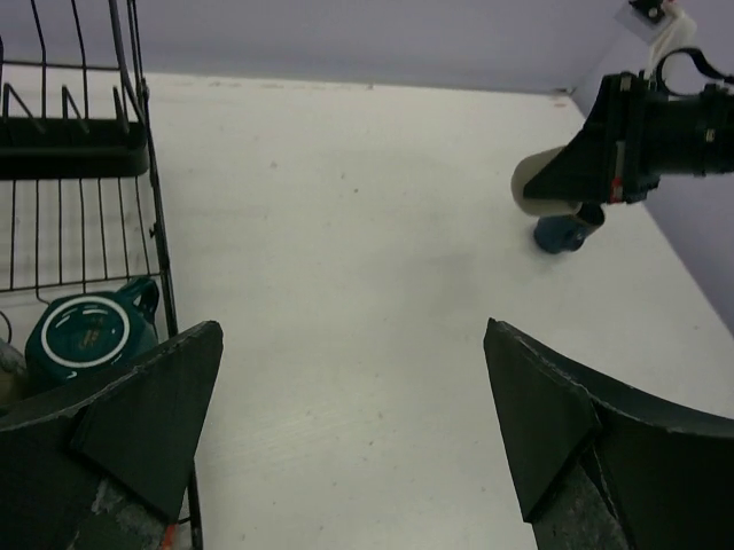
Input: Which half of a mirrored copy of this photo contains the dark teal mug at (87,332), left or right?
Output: Right.
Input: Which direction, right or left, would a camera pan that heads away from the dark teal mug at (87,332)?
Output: Right.
